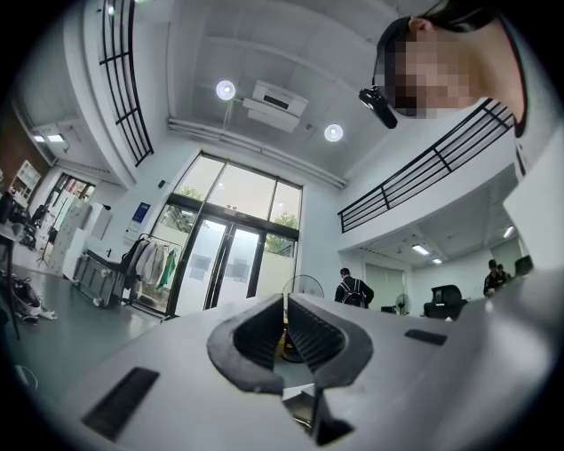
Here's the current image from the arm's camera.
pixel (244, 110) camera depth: 327cm
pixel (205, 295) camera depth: 228cm
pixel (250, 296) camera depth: 256cm
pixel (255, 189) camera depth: 367cm
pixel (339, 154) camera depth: 419cm
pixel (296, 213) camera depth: 384cm
